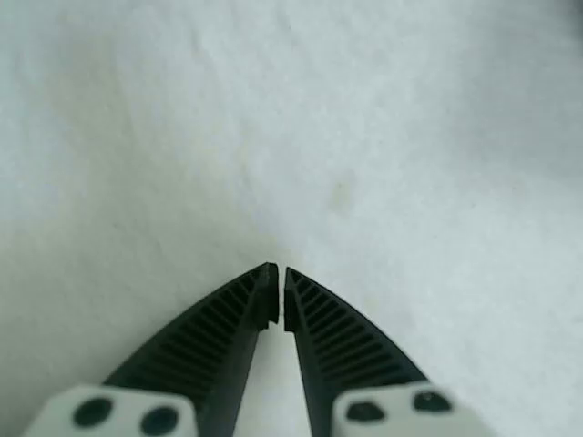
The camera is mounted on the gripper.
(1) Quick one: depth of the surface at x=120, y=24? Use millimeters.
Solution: 145
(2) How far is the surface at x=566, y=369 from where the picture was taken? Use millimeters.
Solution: 135
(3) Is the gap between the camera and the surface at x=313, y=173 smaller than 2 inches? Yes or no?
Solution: no
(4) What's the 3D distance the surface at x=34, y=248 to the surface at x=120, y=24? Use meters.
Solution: 0.083
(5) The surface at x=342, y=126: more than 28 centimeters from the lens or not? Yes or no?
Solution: no
